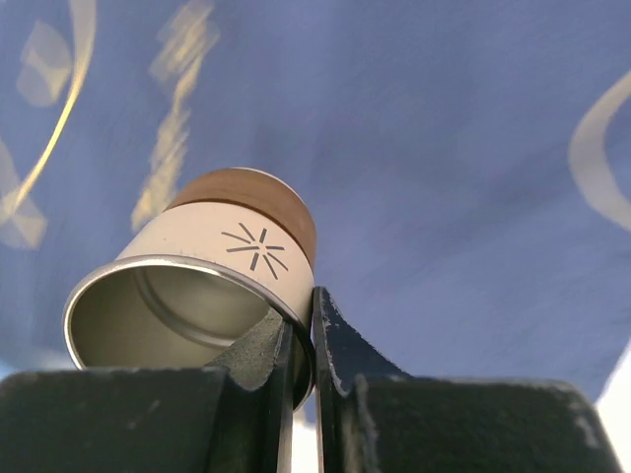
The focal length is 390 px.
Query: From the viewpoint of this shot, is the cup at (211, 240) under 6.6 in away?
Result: yes
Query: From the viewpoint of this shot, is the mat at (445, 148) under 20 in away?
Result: yes
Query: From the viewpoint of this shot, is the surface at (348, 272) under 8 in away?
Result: no
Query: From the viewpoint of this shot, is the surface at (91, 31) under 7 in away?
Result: no
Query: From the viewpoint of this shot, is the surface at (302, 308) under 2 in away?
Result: no
